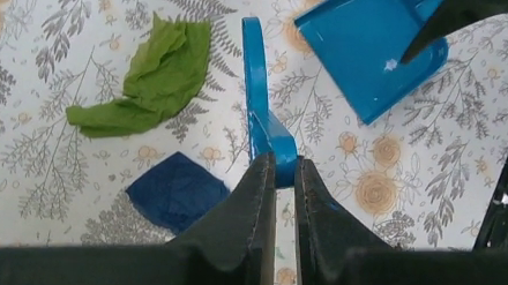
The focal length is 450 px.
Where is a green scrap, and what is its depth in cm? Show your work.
Position in the image: (166, 74)
Edge pixels: (100, 136), (204, 21)
Size in the image = sqrt((204 - 100)**2 + (136 - 21)**2) = 155 px
Physical size ~ 14.6 cm
Distance from the camera = focal length * physical size / size in the image = 450 * 14.6 / 155 = 42.4 cm
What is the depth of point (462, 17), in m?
0.20
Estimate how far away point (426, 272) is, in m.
0.03
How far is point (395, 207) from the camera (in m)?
0.43
